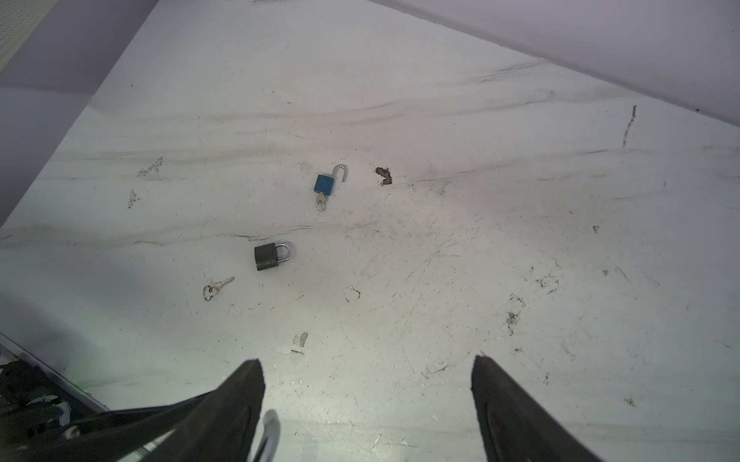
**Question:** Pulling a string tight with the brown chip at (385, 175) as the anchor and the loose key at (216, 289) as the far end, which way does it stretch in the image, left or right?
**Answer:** left

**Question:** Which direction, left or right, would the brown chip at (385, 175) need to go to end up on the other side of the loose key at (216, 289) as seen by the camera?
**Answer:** left

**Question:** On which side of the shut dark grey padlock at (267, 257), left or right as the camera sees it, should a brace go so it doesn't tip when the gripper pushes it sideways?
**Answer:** left

